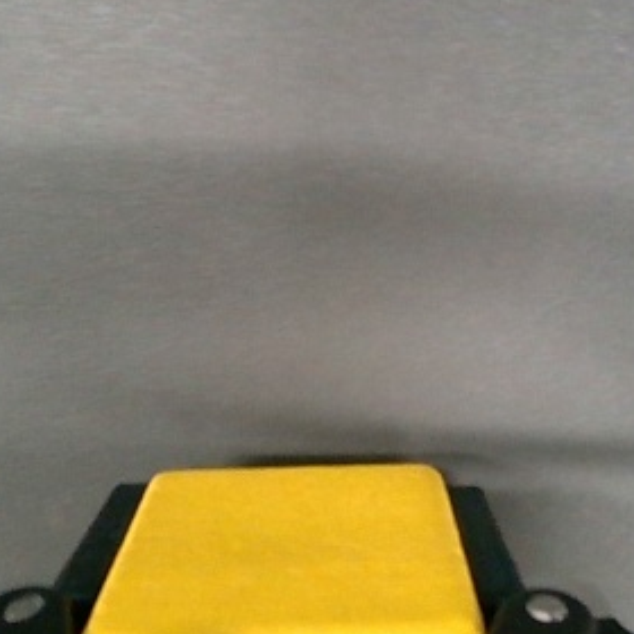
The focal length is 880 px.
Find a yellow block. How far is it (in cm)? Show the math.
Pixel: (284, 619)
Opposite edges: (91, 618), (481, 618)
Apparent size = 481 - 91 = 390 px
True size: about 4.8 cm
Distance = focal length * true size / apparent size = 880 * 4.8 / 390 = 10.8 cm
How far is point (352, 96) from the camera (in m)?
0.15
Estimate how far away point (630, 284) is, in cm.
15.7
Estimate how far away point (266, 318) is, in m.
0.16
